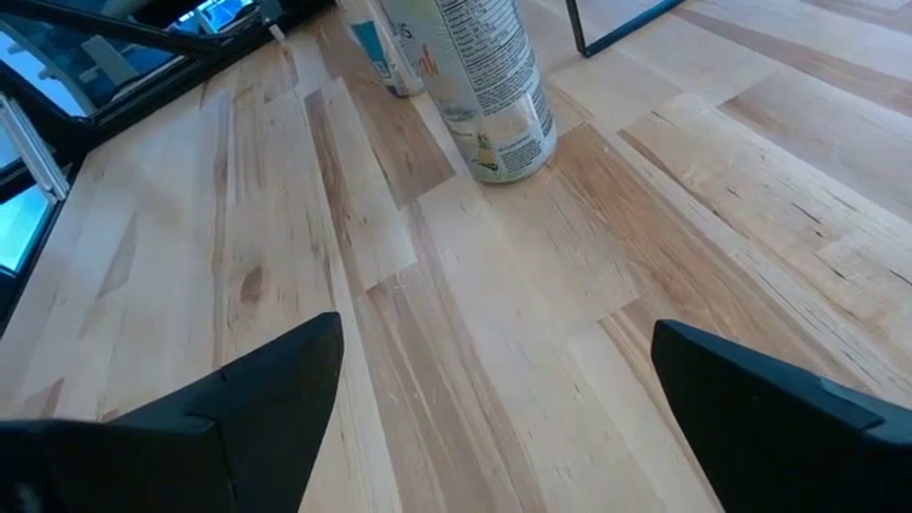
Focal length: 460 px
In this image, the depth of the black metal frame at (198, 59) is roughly 24 in.
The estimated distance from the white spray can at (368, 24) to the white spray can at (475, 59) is 7 in.
